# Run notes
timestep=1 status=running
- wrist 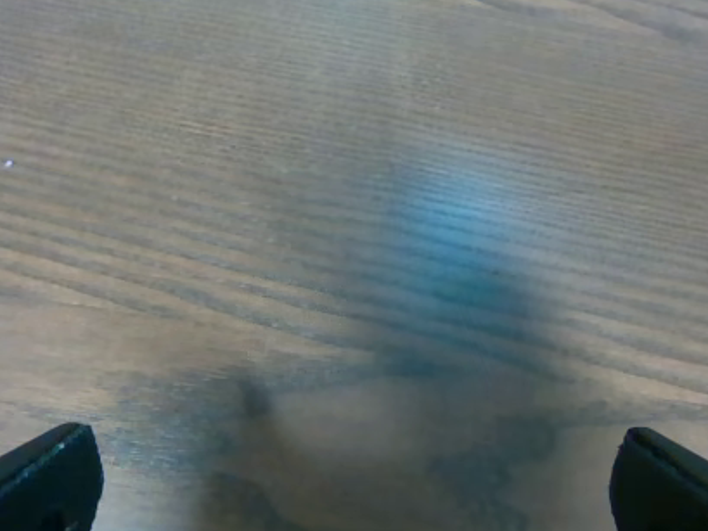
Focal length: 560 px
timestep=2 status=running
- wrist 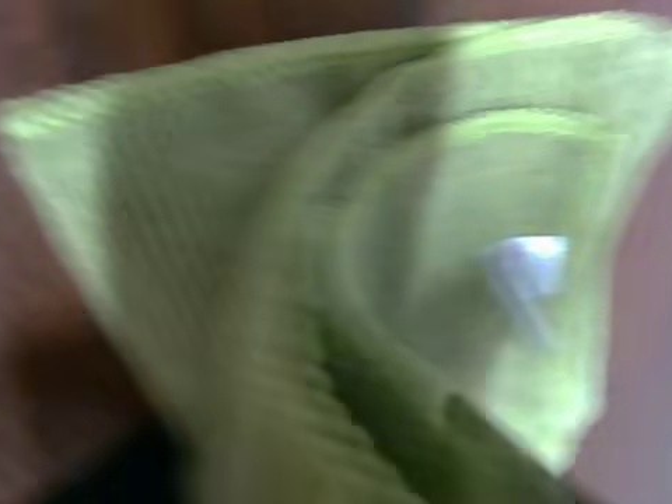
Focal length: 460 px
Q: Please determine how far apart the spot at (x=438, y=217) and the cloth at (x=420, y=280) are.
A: 0.016 metres
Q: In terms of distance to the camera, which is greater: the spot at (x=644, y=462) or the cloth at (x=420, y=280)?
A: the spot at (x=644, y=462)
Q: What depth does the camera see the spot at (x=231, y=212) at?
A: 0.083 metres
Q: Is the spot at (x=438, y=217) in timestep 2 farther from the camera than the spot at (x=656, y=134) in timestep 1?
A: no
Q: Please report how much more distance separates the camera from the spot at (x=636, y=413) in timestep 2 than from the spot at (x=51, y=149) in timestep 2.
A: 0.230 metres
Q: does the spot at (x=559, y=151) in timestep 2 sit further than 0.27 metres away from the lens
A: no
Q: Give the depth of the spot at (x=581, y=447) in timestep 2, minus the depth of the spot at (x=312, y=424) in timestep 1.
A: 0.081 metres
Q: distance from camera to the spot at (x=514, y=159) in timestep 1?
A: 0.226 metres
